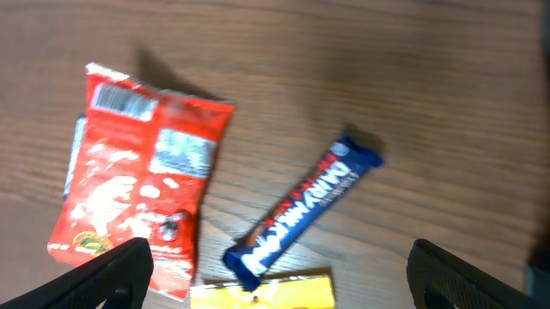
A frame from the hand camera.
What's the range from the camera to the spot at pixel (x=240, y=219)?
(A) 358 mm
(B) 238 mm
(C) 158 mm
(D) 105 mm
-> B
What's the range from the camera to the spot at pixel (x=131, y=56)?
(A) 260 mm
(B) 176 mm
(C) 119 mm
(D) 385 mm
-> A
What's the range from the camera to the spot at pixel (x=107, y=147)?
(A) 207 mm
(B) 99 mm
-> A
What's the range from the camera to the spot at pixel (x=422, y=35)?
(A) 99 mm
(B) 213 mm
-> B
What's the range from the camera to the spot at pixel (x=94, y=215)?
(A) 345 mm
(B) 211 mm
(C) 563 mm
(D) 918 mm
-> B
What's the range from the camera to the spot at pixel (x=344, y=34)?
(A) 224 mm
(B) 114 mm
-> A
